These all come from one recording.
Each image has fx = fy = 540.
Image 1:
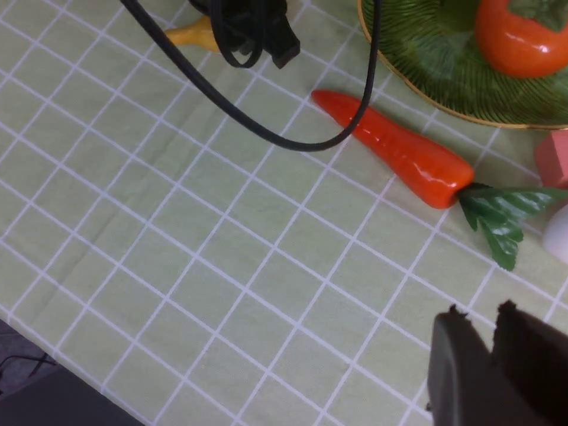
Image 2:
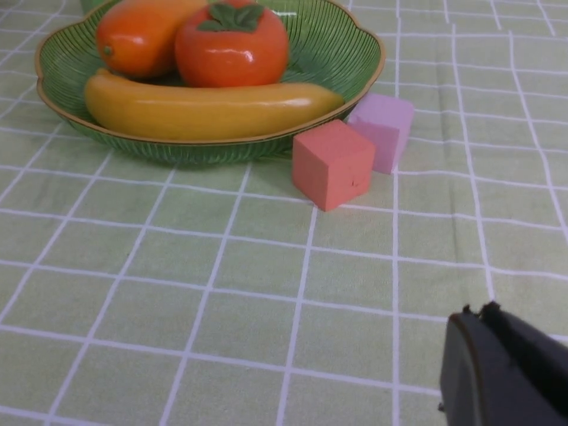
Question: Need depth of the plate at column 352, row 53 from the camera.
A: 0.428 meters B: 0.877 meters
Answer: A

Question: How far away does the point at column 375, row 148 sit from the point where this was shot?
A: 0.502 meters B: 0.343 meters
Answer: B

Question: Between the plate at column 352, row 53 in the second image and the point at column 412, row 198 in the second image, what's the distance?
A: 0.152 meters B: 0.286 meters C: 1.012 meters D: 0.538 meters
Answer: A

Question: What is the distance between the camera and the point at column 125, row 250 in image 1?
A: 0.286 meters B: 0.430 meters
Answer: B

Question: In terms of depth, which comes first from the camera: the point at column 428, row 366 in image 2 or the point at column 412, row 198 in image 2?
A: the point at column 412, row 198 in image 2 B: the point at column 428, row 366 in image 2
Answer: B

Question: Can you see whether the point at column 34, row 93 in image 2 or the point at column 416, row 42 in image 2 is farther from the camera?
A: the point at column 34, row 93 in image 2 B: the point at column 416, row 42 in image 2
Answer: B

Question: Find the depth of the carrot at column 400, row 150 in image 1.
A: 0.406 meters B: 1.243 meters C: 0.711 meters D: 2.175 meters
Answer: A

